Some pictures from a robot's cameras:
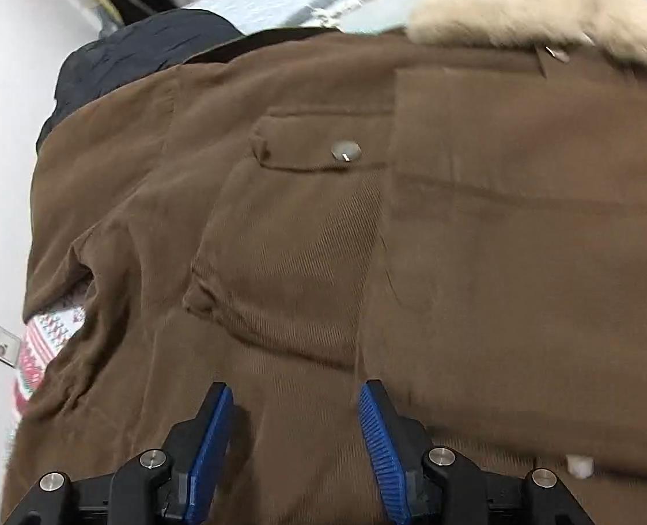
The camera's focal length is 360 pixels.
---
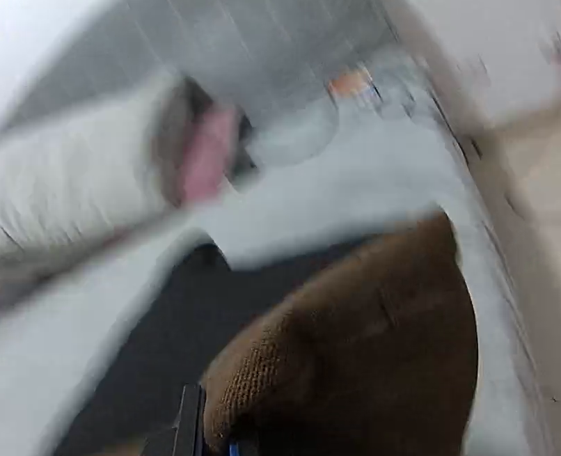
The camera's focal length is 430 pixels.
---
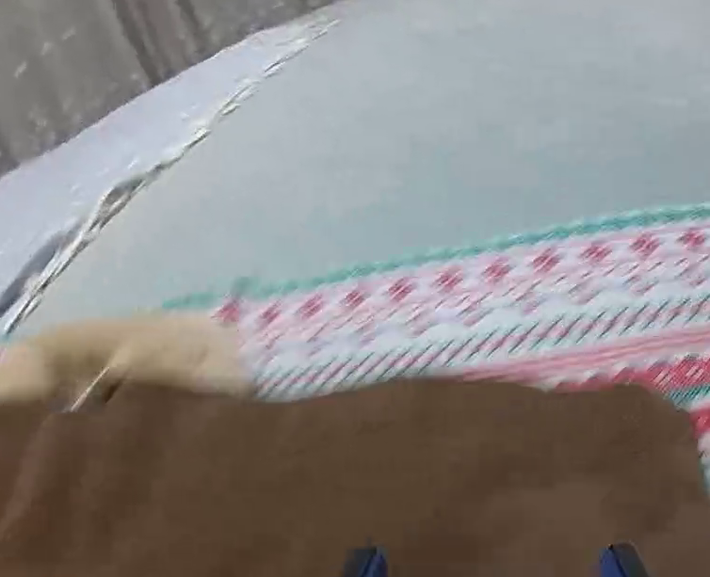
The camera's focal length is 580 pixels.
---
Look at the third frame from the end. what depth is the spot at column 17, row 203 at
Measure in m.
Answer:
0.867 m
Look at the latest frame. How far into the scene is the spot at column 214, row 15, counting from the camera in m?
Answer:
2.078 m
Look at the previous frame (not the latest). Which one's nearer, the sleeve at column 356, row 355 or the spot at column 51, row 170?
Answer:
The sleeve at column 356, row 355
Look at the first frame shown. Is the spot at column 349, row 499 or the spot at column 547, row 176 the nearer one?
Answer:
The spot at column 349, row 499
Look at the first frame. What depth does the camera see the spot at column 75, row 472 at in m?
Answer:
0.117 m
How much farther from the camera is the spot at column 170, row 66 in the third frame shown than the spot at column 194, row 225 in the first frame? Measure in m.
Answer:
1.915 m
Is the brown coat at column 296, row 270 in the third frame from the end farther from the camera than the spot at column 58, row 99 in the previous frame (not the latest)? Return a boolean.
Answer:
False
